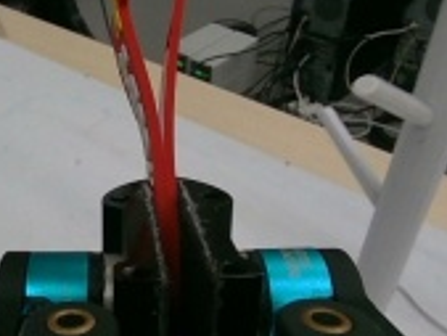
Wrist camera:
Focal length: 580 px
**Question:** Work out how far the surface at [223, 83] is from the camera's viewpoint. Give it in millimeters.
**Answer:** 1558 millimeters

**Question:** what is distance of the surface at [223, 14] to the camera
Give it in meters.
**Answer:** 2.043 meters

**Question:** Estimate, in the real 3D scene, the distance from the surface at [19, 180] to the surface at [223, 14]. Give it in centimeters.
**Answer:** 174.5 centimeters

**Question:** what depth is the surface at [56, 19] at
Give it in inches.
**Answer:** 55.4 inches

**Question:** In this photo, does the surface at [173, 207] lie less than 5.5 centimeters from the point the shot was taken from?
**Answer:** no

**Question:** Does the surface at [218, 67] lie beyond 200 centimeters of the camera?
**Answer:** no

